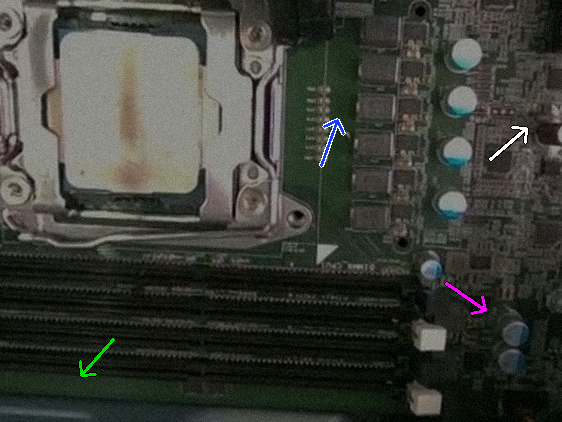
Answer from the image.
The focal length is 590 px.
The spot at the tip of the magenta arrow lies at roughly 175 mm from the camera.
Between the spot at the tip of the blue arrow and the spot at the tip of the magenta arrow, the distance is 73 mm.
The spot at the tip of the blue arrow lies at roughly 172 mm from the camera.
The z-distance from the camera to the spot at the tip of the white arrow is 166 mm.
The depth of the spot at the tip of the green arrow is 191 mm.
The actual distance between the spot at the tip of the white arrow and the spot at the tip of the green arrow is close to 156 mm.
